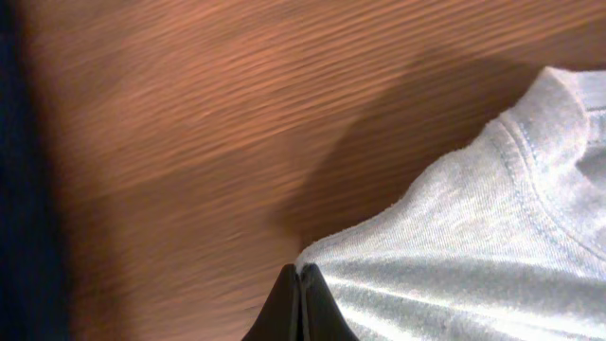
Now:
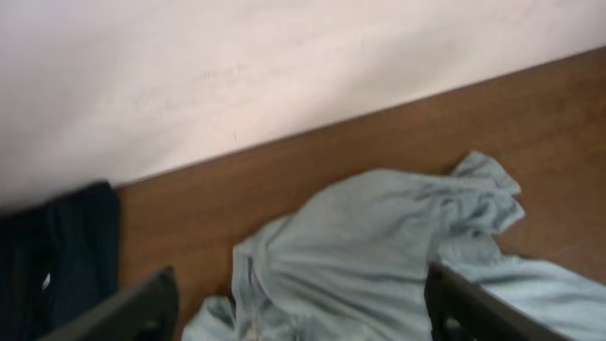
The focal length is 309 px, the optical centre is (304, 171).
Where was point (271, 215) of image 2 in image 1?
out of view
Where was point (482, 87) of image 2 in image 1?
out of view
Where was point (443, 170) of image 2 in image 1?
out of view
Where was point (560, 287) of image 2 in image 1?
out of view
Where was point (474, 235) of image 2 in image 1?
out of view
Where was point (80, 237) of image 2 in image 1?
out of view
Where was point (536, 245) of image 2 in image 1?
out of view
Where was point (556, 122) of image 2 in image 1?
out of view
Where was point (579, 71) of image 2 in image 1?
out of view
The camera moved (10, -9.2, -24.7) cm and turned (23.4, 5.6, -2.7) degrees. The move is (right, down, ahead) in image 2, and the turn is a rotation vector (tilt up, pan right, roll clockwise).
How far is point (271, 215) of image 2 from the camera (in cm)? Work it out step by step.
In image 1: out of view, so can't triangulate
Depth ≈ 37.9 cm
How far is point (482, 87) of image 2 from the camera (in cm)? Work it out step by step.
In image 1: out of view, so can't triangulate
Depth ≈ 44.8 cm
